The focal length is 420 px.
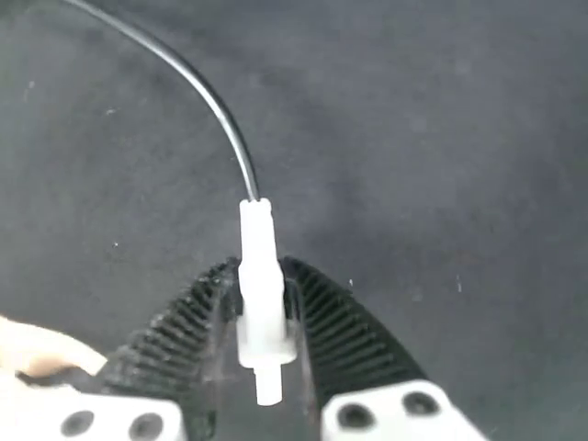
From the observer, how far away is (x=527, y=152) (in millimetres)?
139

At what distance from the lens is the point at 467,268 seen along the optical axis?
0.16 metres

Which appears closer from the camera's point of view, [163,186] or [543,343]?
[163,186]

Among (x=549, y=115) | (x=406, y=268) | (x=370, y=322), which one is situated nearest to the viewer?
(x=370, y=322)

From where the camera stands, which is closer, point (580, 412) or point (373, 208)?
point (373, 208)

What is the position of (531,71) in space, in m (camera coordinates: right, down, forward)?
(0.074, -0.044, 0.128)

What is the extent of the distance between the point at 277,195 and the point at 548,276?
0.11 m

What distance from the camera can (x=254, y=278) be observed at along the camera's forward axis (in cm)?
11.8

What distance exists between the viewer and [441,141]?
137 millimetres

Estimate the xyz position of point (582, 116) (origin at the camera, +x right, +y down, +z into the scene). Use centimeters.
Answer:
(9.4, -3.2, 13.4)

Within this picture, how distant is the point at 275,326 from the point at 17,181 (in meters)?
0.10

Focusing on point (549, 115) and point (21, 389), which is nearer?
point (549, 115)

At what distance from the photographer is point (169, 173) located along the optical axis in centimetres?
14.2

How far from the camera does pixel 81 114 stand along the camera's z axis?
133mm

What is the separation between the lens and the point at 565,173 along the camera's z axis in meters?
0.14

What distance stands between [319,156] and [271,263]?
4.2cm

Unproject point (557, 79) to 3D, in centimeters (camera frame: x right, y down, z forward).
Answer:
(8.3, -4.2, 12.9)

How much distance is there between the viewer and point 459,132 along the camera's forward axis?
0.14 meters

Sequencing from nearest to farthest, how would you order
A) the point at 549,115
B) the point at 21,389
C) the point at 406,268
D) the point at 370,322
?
the point at 370,322 < the point at 549,115 < the point at 406,268 < the point at 21,389

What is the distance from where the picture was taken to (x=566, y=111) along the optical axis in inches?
5.25

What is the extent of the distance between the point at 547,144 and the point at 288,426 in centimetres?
16.1

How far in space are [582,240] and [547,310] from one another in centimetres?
3.3
